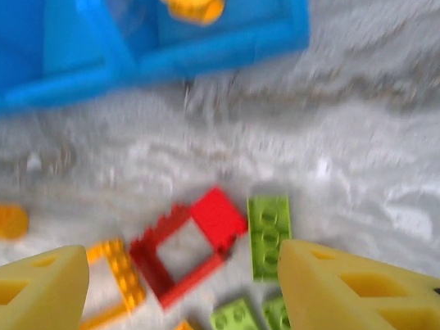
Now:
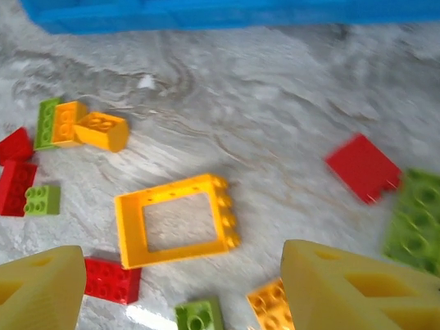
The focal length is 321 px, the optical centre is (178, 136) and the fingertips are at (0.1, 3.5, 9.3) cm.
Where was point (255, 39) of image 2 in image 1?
[119, 100]
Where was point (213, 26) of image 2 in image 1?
[75, 100]
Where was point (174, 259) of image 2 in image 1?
[96, 325]
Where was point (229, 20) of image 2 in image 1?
[86, 93]
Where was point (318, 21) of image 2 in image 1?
[161, 80]
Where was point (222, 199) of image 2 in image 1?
[122, 260]
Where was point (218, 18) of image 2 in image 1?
[76, 94]
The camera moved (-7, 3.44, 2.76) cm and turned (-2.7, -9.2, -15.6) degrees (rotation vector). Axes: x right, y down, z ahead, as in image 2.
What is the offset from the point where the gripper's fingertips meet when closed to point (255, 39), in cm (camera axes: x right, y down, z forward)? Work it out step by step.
Same point in image 1: (119, 100)
Lens distortion: small
Without the rotation = (119, 100) rotated by (2.7, 9.2, 15.6) degrees = (184, 78)
Shift in x = 184 − 255 = -71 px
Pixels from centre = 184 − 178 = 6 px
Depth = (focal length × move right − pixels from centre × move ahead) / shift = (321 × (-7) − 6 × 2.76) / (-71) = (-2247 − 16.56) / (-71) = -2263.56 / (-71) = 31.9 cm
Right of the camera = (x − centre x) × depth / focal length = (255 − 178) × 31.9 / 321 = 7.7 cm
Down from the camera = (y − centre y) × depth / focal length = (39 − 136) × 31.9 / 321 = -9.6 cm
Offset = (right, down, depth) − fingertips = (7.7, -9.6, 31.9) − (0.1, 3.5, 9.3) = (7.6, -13.1, 22.6) cm
Would the fingertips close on that exact spot? no
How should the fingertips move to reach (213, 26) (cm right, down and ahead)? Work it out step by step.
Same point in image 1: (75, 100)
Lens distortion: small
Without the rotation = (75, 100) rotated by (2.7, 9.2, 15.6) degrees = (143, 67)
Shift in x = 143 − 213 = -70 px
Pixels from centre = 143 − 178 = -35 px
Depth = (focal length × move right − pixels from centre × move ahead) / shift = (321 × (-7) − (-35) × 2.76) / (-70) = (-2247 − (-96.6)) / (-70) = -2150.4 / (-70) = 30.7 cm
Right of the camera = (x − centre x) × depth / focal length = (213 − 178) × 30.7 / 321 = 3.3 cm
Down from the camera = (y − centre y) × depth / focal length = (26 − 136) × 30.7 / 321 = -10.5 cm
Offset = (right, down, depth) − fingertips = (3.3, -10.5, 30.7) − (0.1, 3.5, 9.3) = (3.2, -14.0, 21.4) cm
Would the fingertips close on that exact spot? no
